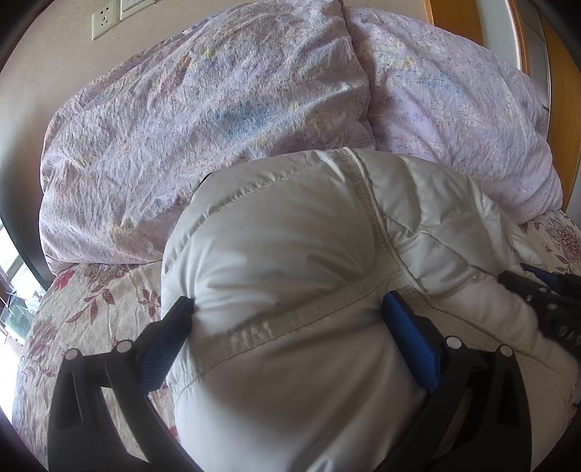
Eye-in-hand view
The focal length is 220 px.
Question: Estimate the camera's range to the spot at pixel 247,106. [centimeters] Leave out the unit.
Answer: 19.9

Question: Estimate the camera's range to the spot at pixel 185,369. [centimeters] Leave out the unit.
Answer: 8.3

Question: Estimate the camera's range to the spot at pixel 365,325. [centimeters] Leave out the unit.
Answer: 9.8

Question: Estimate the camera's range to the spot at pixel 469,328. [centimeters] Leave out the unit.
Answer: 8.8

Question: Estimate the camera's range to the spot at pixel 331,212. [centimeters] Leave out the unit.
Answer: 11.2

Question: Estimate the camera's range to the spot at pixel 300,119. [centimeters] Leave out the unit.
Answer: 19.3

